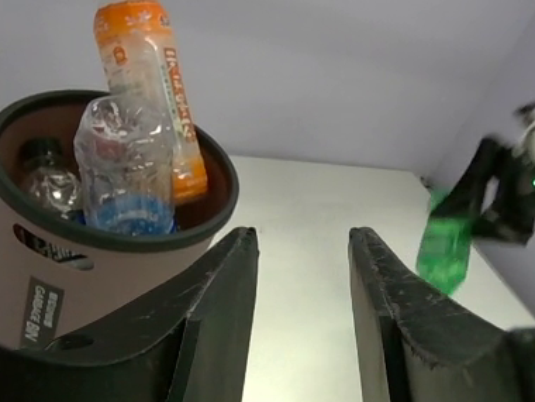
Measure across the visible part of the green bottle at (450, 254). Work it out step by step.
Real size ≈ 6.0 cm
Endpoints: (418, 250), (468, 257)
Apparent size = √((468 − 418)² + (257 − 250)²) = 50 px
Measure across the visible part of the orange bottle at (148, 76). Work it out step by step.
Real size ≈ 6.0 cm
Endpoints: (109, 86), (179, 69)
Apparent size = √((179 − 109)² + (86 − 69)²) = 72 px
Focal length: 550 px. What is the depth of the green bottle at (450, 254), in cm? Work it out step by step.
Distance from the camera = focal length × real size / apparent size = 550 × 6.0 / 50 = 66.0 cm
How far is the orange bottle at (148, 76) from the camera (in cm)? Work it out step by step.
Distance from the camera = focal length × real size / apparent size = 550 × 6.0 / 72 = 45.8 cm
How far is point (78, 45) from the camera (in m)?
0.746
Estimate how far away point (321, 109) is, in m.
0.994
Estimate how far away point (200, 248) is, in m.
0.422
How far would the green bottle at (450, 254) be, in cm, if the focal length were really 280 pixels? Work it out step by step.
Distance from the camera = focal length × real size / apparent size = 280 × 6.0 / 50 = 33.6 cm
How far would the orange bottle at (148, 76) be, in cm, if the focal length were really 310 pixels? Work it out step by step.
Distance from the camera = focal length × real size / apparent size = 310 × 6.0 / 72 = 25.8 cm
